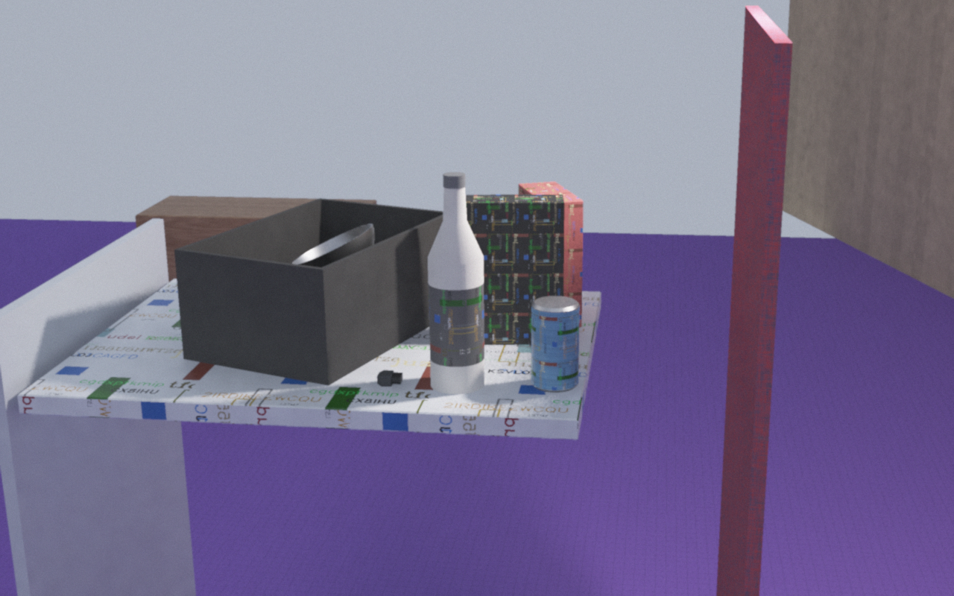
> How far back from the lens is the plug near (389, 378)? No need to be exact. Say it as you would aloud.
One hundred seventy-six centimetres
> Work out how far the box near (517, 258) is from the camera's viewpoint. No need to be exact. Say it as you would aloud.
One hundred eighty-nine centimetres
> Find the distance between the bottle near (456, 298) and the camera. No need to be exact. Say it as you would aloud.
One hundred seventy centimetres
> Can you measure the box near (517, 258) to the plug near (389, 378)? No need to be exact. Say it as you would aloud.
Twenty-eight centimetres
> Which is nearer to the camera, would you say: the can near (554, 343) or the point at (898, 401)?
The can near (554, 343)
